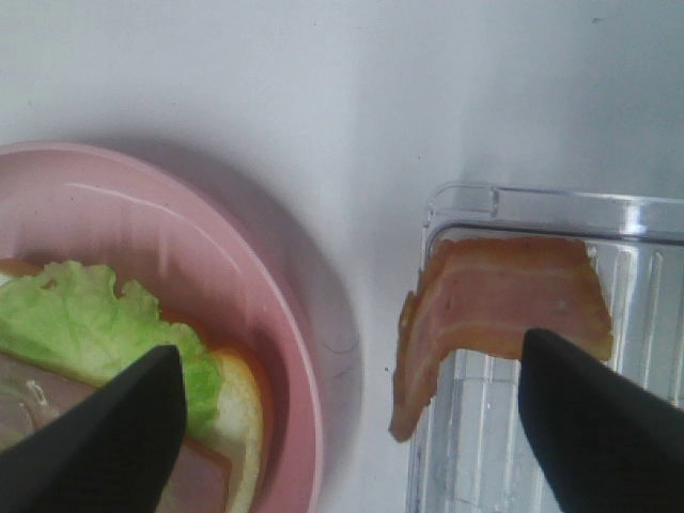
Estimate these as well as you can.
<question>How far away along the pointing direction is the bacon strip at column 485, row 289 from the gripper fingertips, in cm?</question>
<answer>8 cm ahead.</answer>
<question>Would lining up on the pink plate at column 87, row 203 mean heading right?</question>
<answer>No.</answer>
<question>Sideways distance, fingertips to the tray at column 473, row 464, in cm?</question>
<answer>Should be 5 cm to the right.</answer>
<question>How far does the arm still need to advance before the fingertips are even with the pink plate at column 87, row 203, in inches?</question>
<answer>I'd say 5 in.</answer>
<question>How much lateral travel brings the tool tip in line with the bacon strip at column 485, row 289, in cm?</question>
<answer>Roughly 5 cm to the right for the bacon strip at column 485, row 289.</answer>
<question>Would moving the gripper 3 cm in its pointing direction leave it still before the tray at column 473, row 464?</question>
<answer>Yes.</answer>
